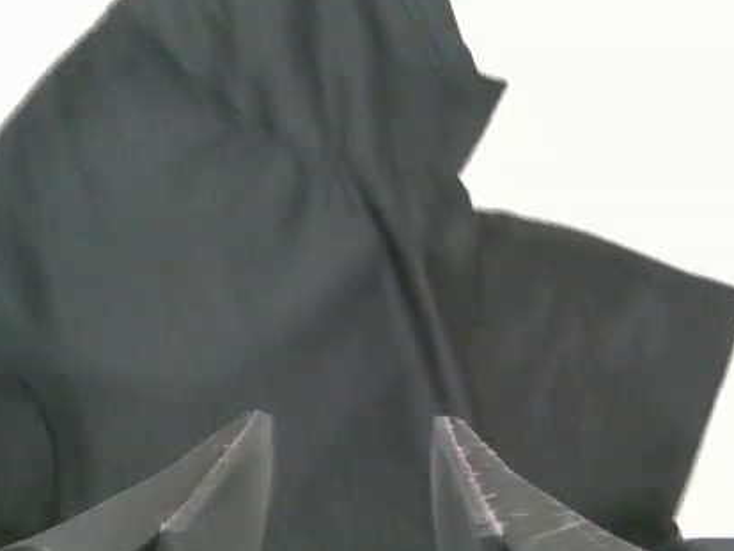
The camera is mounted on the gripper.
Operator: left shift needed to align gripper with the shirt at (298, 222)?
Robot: yep
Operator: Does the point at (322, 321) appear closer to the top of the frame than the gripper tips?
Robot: Yep.
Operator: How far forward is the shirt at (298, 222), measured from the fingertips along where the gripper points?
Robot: Looks like 6.5 inches.
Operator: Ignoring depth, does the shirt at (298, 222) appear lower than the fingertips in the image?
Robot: Nope.
